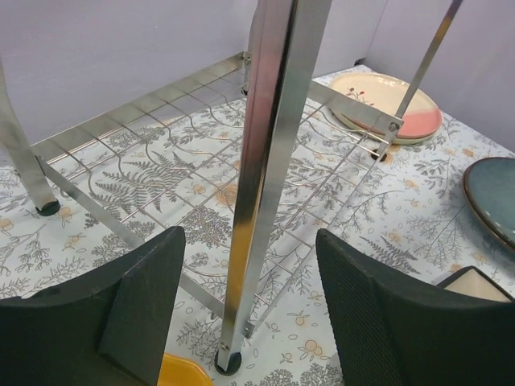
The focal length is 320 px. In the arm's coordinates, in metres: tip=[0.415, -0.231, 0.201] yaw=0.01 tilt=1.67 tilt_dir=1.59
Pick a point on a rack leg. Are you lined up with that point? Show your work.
Rack leg: at (288, 28)
Spot straight below the gripper: (222, 358)
Error right in the image ~ -0.003 m
Error up in the image ~ -0.018 m (measured in the arm's xy plane; from this camera angle, the point appears above the landing spot)
Image right, in the arm's axes = (cos(yaw), sin(yaw)) = (cos(0.01), sin(0.01)) = (1.000, 0.010)
Image up, in the arm's axes = (-sin(yaw), cos(yaw)) = (-0.010, 1.000)
Move = error right * image right + error up * image up = -0.003 * (1.000, 0.010) + (-0.018) * (-0.010, 1.000) = (-0.003, -0.018) m
New position = tip + move = (0.415, -0.231) + (-0.003, -0.018) = (0.412, -0.249) m
Distance to move = sqrt((-0.003)**2 + (-0.018)**2) = 0.018 m
Lined up (within 0.02 m)? 0.018 < 0.02, so yes
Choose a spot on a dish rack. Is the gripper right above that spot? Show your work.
Dish rack: at (122, 162)
Spot straight below the gripper: (222, 358)
Error right in the image ~ -0.150 m
Error up in the image ~ 0.236 m
Image right, in the arm's axes = (cos(yaw), sin(yaw)) = (cos(0.01), sin(0.01)) = (1.000, 0.010)
Image up, in the arm's axes = (-sin(yaw), cos(yaw)) = (-0.010, 1.000)
Move = error right * image right + error up * image up = -0.150 * (1.000, 0.010) + 0.236 * (-0.010, 1.000) = (-0.152, 0.234) m
New position = tip + move = (0.415, -0.231) + (-0.152, 0.234) = (0.263, 0.003) m
Distance to move = sqrt((-0.152)**2 + 0.234**2) = 0.279 m
Lined up (within 0.02 m)? 0.279 >= 0.02, so no
